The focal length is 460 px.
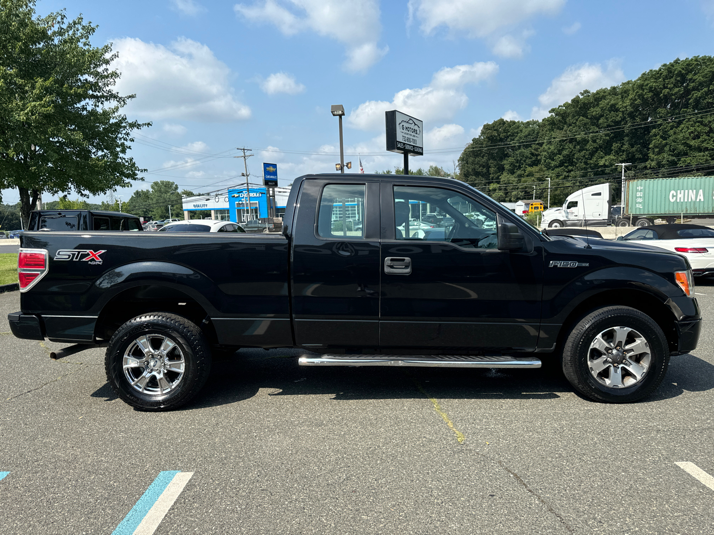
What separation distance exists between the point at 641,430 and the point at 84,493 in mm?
3724

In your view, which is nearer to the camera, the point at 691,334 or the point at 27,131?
the point at 691,334

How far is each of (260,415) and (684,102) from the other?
87182mm

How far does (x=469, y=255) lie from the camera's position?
12.4 feet

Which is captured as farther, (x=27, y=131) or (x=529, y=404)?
(x=27, y=131)

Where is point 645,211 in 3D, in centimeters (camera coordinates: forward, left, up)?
(3484, -2194, 423)

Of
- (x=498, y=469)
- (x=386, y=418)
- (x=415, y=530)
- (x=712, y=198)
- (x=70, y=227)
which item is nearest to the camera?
(x=415, y=530)

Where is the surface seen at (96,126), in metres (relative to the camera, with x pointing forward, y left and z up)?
(14.15, 8.06, 4.36)

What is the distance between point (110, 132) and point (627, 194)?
36.2 m

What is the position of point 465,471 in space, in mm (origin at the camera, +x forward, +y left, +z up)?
(2828, -671, -1260)

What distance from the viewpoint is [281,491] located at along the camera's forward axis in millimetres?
2639

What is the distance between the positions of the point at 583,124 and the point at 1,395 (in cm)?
9055

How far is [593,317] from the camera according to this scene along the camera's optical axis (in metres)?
3.81

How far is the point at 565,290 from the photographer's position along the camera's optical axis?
3.81m

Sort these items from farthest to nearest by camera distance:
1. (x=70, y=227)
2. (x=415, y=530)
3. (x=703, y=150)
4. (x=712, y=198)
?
(x=703, y=150)
(x=712, y=198)
(x=70, y=227)
(x=415, y=530)

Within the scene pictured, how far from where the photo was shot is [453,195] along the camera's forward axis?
3961mm

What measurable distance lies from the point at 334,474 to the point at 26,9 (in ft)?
54.8

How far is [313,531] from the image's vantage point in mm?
2281

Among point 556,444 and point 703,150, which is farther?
point 703,150

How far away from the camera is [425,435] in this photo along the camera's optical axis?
130 inches

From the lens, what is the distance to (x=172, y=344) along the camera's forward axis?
12.6ft

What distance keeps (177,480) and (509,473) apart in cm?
201

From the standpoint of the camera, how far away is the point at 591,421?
3.53 m
